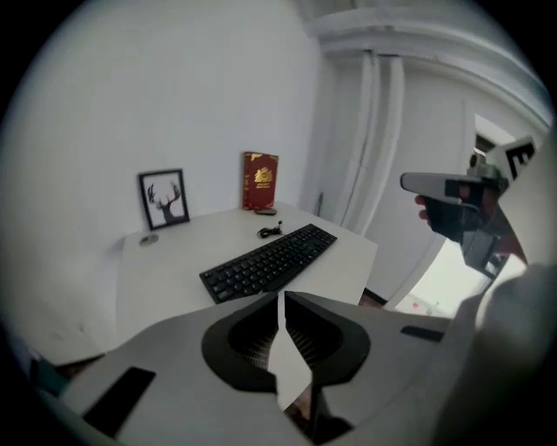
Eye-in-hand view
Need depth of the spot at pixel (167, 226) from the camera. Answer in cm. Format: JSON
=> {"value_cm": 39}
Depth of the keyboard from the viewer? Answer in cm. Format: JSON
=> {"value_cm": 31}
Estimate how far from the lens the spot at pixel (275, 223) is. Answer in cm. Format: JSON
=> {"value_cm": 54}
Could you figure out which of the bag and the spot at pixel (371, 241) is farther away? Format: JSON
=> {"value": null}
